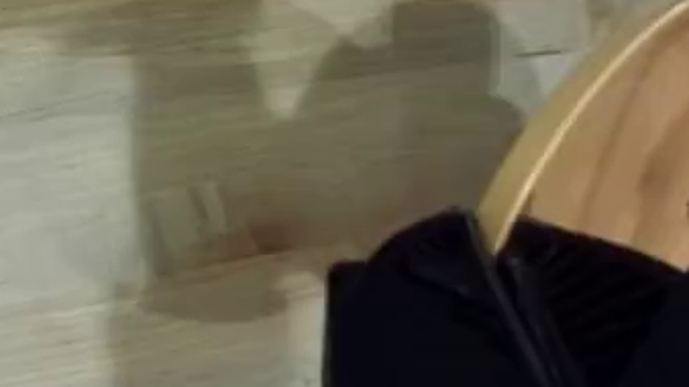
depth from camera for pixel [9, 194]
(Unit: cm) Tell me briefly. Looks like 36.7 centimeters.
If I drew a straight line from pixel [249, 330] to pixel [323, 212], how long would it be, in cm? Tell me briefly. About 7.9 centimeters apart.
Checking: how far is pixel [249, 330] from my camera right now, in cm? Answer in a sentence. Its depth is about 41.8 centimeters.
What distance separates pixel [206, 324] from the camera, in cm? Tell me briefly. About 40.9 centimeters from the camera.
